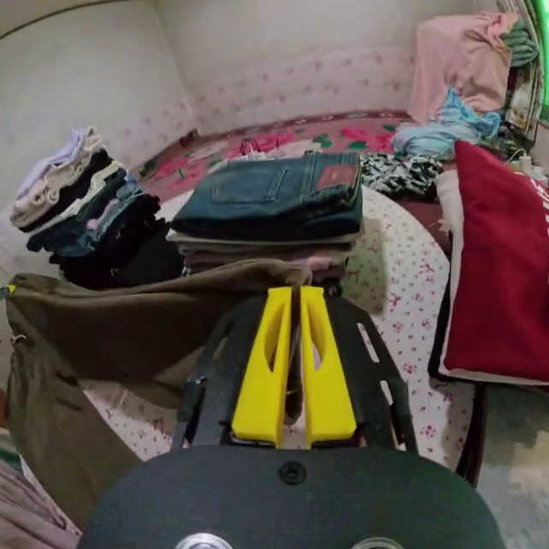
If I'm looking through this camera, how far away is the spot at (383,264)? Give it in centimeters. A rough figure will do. around 42 cm
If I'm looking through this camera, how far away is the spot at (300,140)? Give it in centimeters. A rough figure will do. around 141 cm
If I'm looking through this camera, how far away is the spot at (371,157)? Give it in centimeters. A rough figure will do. around 94 cm
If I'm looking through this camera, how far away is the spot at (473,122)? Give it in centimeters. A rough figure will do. around 76 cm
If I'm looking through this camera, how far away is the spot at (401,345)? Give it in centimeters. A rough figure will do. around 31 cm
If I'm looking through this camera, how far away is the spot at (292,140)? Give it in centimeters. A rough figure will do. around 145 cm
